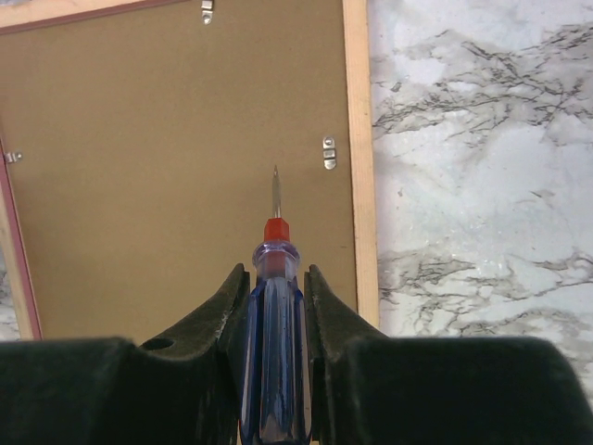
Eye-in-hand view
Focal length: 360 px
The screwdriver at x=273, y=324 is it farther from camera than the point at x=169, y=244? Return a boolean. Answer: False
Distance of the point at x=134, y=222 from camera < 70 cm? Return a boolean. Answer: True
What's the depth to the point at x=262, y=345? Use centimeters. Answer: 10.6 cm
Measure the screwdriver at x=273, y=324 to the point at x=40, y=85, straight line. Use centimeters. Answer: 32.1 cm
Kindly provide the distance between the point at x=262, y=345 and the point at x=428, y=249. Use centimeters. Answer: 19.6 cm
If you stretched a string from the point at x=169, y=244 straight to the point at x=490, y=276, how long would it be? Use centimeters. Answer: 25.2 cm
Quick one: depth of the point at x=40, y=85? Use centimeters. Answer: 30.1 cm
